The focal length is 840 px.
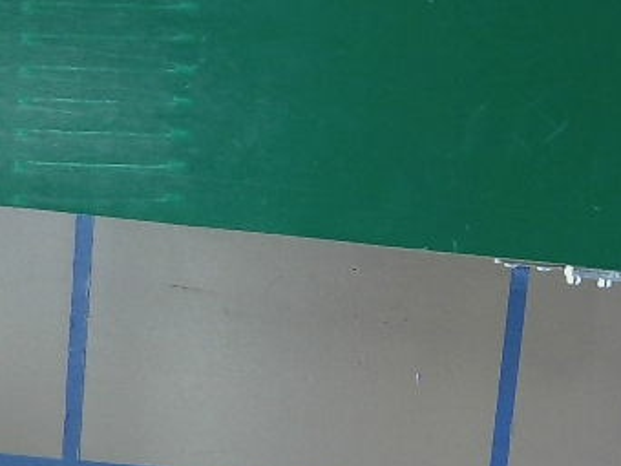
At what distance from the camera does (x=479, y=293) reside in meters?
0.462

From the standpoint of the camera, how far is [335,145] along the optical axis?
1.282 ft

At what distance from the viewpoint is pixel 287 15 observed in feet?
1.265

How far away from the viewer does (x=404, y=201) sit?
1.281 feet

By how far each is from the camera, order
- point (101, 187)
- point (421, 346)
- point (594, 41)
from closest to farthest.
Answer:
point (594, 41)
point (101, 187)
point (421, 346)

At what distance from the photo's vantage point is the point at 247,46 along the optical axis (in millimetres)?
390

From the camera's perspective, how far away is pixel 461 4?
37.7 cm

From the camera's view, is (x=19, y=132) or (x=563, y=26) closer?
(x=563, y=26)

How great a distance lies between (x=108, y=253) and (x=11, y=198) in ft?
0.267

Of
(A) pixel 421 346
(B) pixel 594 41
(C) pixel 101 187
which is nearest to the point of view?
(B) pixel 594 41

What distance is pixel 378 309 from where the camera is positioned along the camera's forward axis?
46.9 centimetres

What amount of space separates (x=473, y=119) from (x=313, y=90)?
7.5 centimetres

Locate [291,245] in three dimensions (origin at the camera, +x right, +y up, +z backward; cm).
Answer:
(-1.0, -0.7, -46.9)

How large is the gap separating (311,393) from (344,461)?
0.143ft

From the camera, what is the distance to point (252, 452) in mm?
487

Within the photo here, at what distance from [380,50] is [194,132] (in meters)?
0.094

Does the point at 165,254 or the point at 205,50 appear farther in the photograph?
the point at 165,254

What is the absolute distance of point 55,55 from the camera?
399 millimetres

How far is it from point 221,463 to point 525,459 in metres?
0.172

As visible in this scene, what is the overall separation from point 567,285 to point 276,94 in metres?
0.194

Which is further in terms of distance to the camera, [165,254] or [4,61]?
[165,254]

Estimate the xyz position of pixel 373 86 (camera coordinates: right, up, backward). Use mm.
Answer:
(29, 67, -386)

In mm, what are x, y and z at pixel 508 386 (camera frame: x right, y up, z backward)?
(111, -86, -467)
